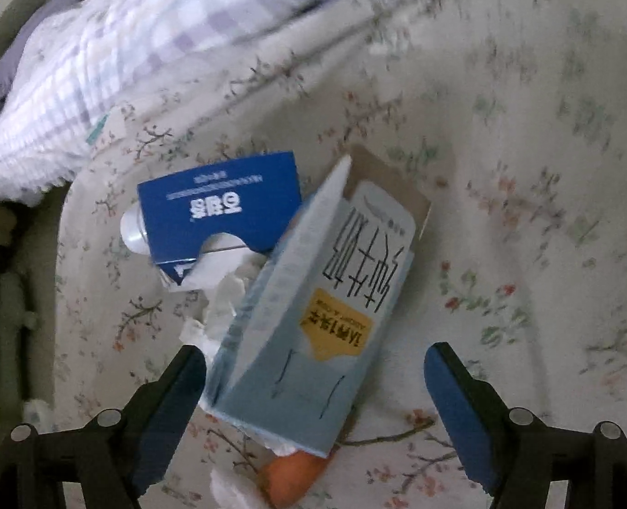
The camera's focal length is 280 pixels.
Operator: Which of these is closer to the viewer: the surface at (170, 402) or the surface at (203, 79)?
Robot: The surface at (170, 402).
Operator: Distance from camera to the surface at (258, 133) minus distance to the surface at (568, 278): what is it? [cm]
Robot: 8.3 cm.
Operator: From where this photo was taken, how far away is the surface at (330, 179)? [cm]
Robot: 11.5 cm.
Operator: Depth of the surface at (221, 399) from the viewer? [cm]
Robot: 8.8 cm.
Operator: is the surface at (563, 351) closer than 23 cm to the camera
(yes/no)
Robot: Yes.
